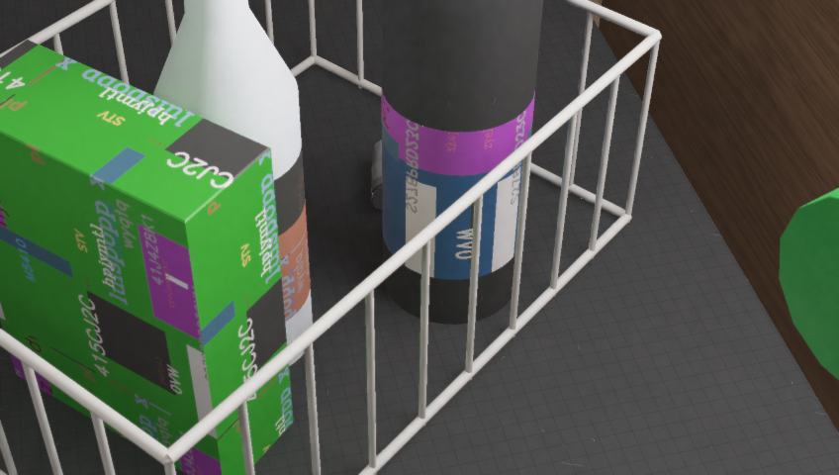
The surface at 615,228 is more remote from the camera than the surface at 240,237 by 0.25 m.
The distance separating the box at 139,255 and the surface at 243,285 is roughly 0.06 m.
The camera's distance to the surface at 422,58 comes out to 0.71 m.
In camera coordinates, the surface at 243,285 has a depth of 0.67 m.
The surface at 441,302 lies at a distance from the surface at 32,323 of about 0.24 m.
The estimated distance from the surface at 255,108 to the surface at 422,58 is 0.09 m.
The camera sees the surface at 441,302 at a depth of 0.83 m.
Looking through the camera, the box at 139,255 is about 0.65 m away.
